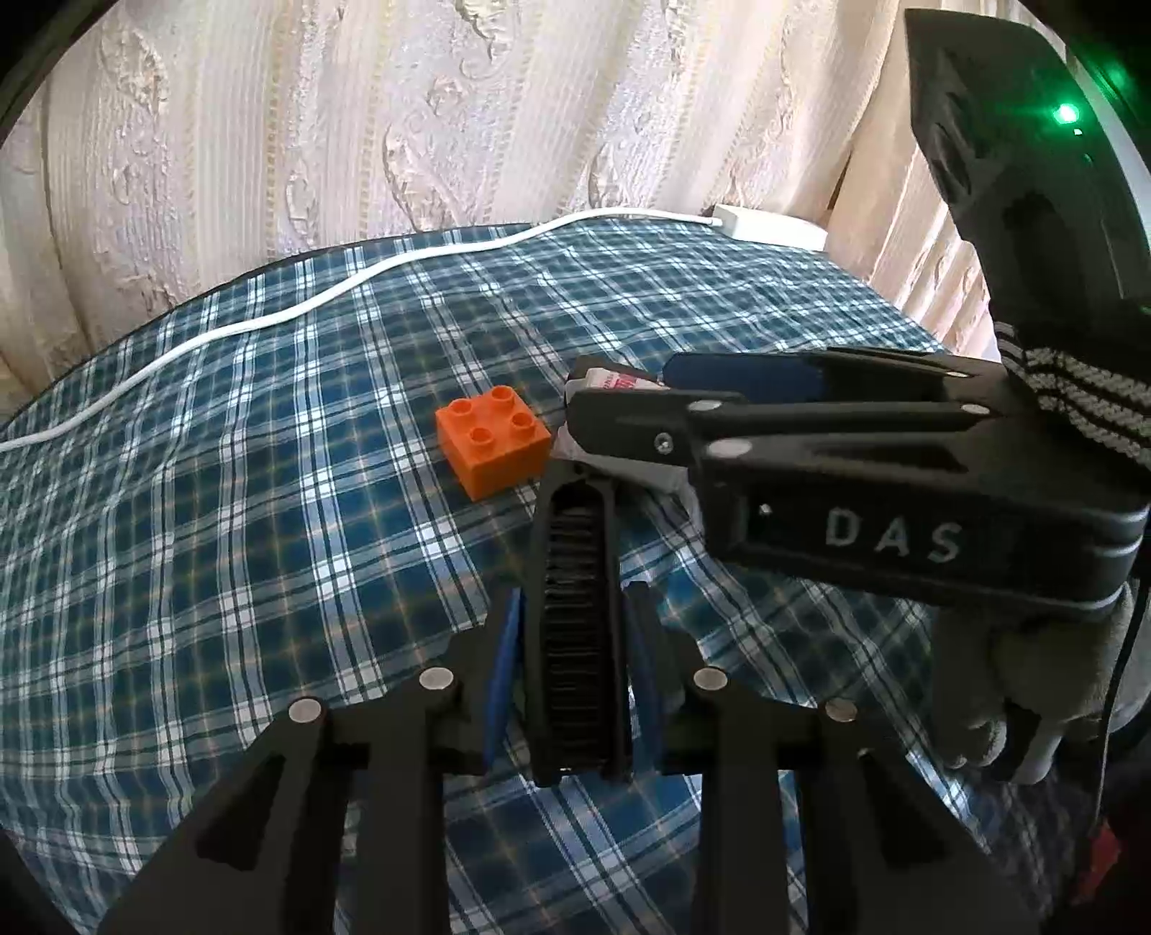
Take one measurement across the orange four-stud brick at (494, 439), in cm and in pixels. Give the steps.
Physical span ≈ 3.5 cm
Edges: (478, 396), (512, 487)
Span in pixels = √((512 - 478)² + (487 - 396)²) = 97 px
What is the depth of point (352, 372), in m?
0.187
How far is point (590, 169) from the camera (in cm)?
30.7
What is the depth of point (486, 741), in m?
0.064
